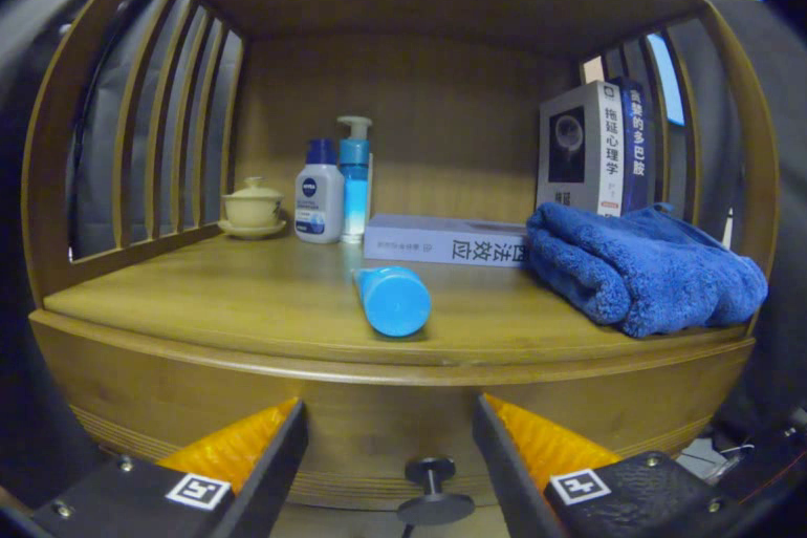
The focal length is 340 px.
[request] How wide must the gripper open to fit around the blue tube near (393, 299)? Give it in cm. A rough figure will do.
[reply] About 3cm across.
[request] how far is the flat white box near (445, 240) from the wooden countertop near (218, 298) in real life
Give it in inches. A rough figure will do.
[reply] Straight line: 8in.
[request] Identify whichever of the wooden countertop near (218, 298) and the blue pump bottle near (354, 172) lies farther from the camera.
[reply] The blue pump bottle, it's more distant.
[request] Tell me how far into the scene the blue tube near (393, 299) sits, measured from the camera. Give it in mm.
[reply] It's 154mm away.
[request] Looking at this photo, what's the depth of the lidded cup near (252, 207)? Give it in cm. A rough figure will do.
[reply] I'd say 38cm.
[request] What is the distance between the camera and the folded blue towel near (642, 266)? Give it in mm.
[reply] Estimated at 156mm.
